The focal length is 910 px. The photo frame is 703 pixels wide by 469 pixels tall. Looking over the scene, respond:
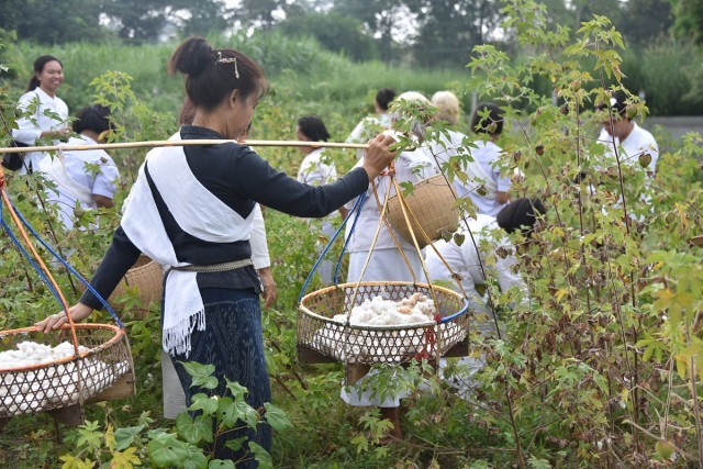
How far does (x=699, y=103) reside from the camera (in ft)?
62.4

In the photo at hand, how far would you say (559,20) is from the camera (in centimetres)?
3484

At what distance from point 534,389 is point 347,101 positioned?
15.4 meters

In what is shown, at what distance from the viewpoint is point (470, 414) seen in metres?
3.41

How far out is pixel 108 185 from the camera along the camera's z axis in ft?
16.9

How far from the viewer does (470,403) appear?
3529 mm

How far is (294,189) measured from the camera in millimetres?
2764

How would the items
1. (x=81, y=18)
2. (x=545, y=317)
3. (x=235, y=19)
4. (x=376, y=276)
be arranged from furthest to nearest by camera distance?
(x=235, y=19)
(x=81, y=18)
(x=376, y=276)
(x=545, y=317)

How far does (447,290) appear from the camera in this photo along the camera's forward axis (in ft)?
11.2

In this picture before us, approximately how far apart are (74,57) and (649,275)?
17095 millimetres

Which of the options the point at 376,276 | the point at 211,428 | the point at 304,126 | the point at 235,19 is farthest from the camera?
the point at 235,19

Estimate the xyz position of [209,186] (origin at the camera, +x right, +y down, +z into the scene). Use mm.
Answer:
(-425, -144, 2713)

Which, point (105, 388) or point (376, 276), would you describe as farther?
point (376, 276)

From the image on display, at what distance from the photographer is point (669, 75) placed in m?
19.2

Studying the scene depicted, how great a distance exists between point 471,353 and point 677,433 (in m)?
0.83

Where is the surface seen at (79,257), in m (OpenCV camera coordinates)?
(-1.22, 0.10, 4.08)

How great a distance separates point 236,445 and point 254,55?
1746 centimetres

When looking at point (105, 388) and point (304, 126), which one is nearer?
point (105, 388)

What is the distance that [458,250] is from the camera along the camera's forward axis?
416cm

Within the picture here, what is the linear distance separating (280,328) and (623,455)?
67.3 inches

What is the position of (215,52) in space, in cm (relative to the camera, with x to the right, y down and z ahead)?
(-42, -57, 283)

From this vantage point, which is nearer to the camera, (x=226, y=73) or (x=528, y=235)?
(x=226, y=73)

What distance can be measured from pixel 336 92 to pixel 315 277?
590 inches
